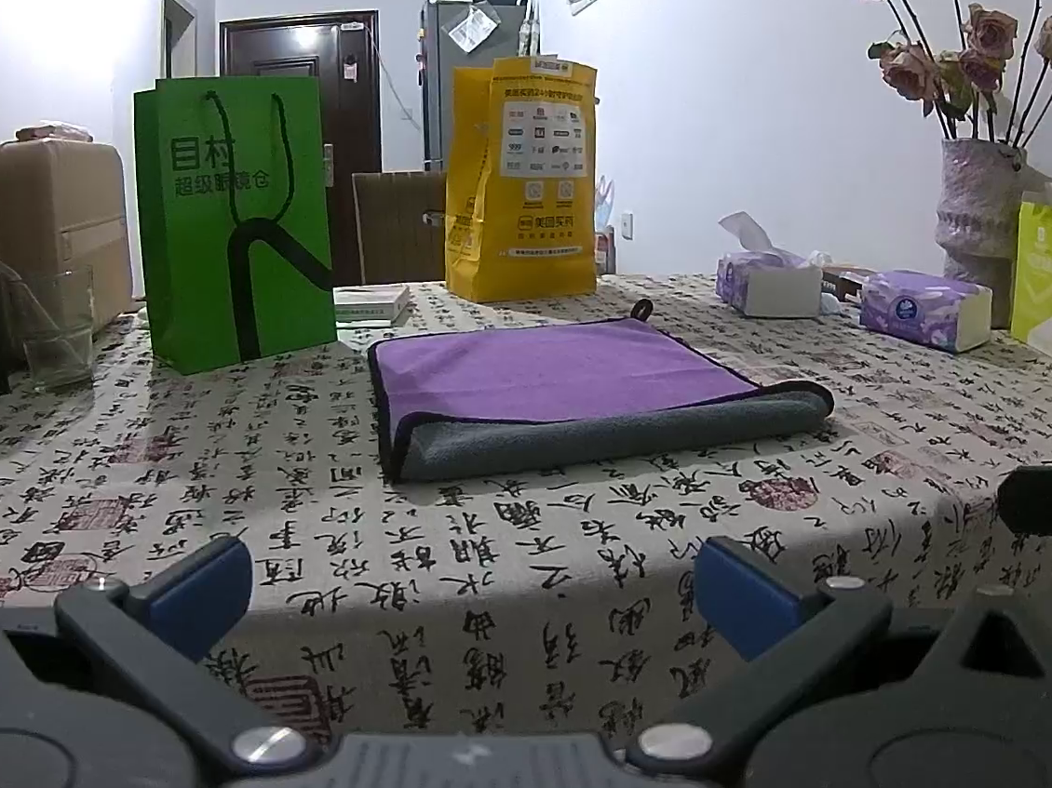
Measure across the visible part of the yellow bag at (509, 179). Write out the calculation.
Real size ≈ 19.2 cm
Endpoints: (448, 179), (593, 179)
Apparent size = 593 − 448 = 145 px
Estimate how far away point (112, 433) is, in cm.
45.7
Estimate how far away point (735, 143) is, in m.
1.544
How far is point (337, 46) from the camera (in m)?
4.598
